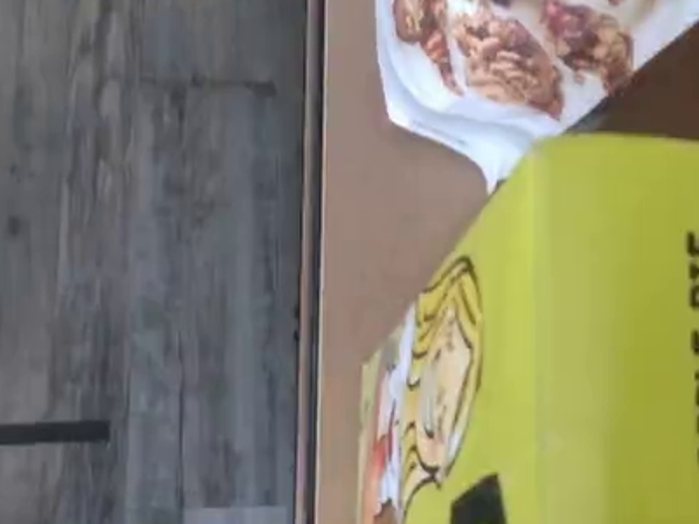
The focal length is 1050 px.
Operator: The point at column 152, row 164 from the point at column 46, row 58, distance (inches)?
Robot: They're about 5.9 in apart.
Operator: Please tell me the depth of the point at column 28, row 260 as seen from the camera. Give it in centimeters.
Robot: 101.0 cm, roughly.
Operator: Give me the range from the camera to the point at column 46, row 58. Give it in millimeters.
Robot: That's 1073 mm.
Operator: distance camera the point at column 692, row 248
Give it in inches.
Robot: Around 4.8 in.
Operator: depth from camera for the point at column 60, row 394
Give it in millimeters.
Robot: About 974 mm from the camera.
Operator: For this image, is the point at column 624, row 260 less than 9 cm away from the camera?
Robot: no
